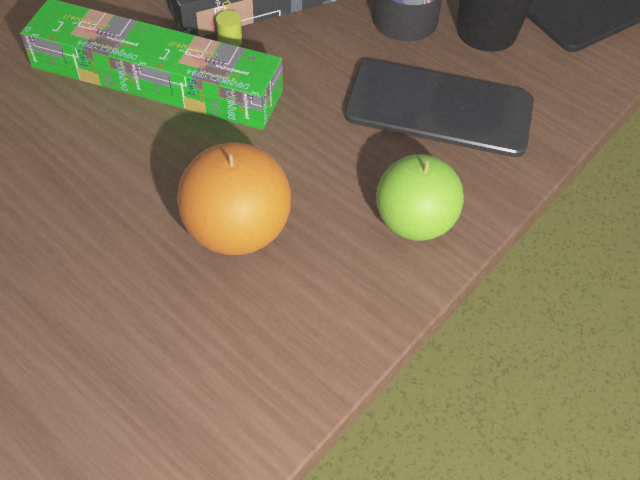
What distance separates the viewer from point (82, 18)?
2.171 ft

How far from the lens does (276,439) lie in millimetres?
502

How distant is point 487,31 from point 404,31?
7.1 centimetres

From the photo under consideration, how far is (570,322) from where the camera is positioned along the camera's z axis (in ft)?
4.304

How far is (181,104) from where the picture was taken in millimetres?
656

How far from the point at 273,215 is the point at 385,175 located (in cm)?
8.9

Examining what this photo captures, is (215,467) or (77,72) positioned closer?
(215,467)

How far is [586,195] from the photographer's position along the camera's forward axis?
4.804 feet

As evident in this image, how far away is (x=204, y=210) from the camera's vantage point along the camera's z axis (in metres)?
0.528

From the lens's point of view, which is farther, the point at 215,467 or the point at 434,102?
the point at 434,102

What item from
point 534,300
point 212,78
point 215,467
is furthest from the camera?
point 534,300

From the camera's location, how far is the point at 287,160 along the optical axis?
63.2cm

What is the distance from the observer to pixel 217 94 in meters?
0.632

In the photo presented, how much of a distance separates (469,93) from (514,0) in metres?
0.083

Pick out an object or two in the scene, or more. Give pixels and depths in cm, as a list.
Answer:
- phone (441, 108): 65.8 cm

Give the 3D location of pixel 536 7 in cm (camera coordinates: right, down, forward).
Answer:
(19.8, -21.2, 73.4)

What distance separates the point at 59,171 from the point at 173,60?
0.124m

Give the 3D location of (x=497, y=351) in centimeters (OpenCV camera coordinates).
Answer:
(28.2, 17.7, 127.8)
